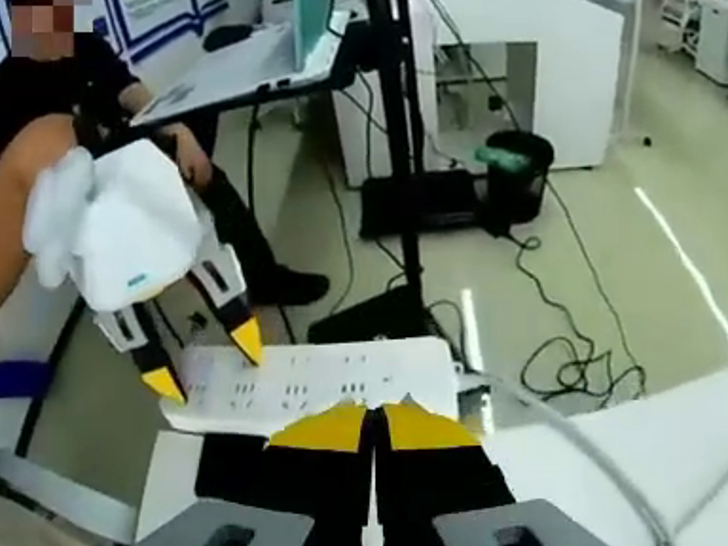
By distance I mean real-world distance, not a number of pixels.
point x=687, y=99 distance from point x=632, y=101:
0.60 m
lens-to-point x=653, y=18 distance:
2.61 m
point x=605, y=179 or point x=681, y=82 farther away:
point x=681, y=82
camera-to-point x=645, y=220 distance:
1.33 m
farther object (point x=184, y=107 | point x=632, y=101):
point x=632, y=101
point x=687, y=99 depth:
2.01 m
